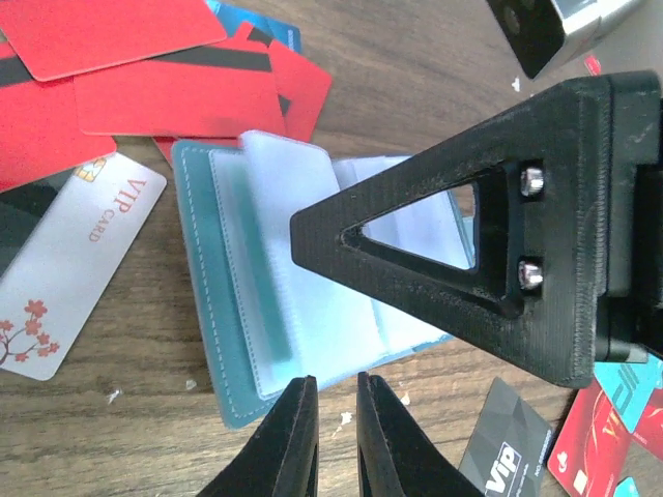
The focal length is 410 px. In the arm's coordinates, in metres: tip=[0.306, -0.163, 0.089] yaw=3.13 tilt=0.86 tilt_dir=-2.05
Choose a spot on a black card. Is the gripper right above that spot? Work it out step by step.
Black card: at (502, 456)
Where the gripper would land: (262, 393)
Error right in the image ≈ 0.139 m
Error up in the image ≈ -0.034 m
Image right, in the arm's axes = (cos(yaw), sin(yaw)) = (cos(3.13), sin(3.13)) = (-1.000, 0.012)
Image up, in the arm's axes = (-sin(yaw), cos(yaw)) = (-0.012, -1.000)
Move = error right × image right + error up × image up = 0.139 × (-1.000, 0.012) + (-0.034) × (-0.012, -1.000) = (-0.139, 0.036) m
Target = tip + move = (0.306, -0.163) + (-0.139, 0.036) = (0.167, -0.127) m
Distance to move = √((-0.139)² + 0.036²) = 0.144 m
Lined up (within 0.02 m)? 0.144 ≥ 0.02, so no
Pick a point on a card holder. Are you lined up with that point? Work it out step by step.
Card holder: at (260, 300)
Where the gripper would land: (262, 393)
Error right in the image ≈ -0.002 m
Error up in the image ≈ 0.033 m
Image right, in the arm's axes = (cos(yaw), sin(yaw)) = (cos(3.13), sin(3.13)) = (-1.000, 0.012)
Image up, in the arm's axes = (-sin(yaw), cos(yaw)) = (-0.012, -1.000)
Move = error right × image right + error up × image up = -0.002 × (-1.000, 0.012) + 0.033 × (-0.012, -1.000) = (0.002, -0.033) m
Target = tip + move = (0.306, -0.163) + (0.002, -0.033) = (0.308, -0.196) m
Distance to move = √(0.002² + (-0.033)²) = 0.033 m
Lined up (within 0.02 m)? 0.033 ≥ 0.02, so no
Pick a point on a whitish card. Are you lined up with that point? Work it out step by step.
Whitish card: at (73, 269)
Where the gripper would land: (262, 393)
Error right in the image ≈ -0.066 m
Error up in the image ≈ 0.042 m
Image right, in the arm's axes = (cos(yaw), sin(yaw)) = (cos(3.13), sin(3.13)) = (-1.000, 0.012)
Image up, in the arm's axes = (-sin(yaw), cos(yaw)) = (-0.012, -1.000)
Move = error right × image right + error up × image up = -0.066 × (-1.000, 0.012) + 0.042 × (-0.012, -1.000) = (0.065, -0.043) m
Target = tip + move = (0.306, -0.163) + (0.065, -0.043) = (0.371, -0.206) m
Distance to move = √(0.065² + (-0.043)²) = 0.078 m
Lined up (within 0.02 m)? 0.078 ≥ 0.02, so no
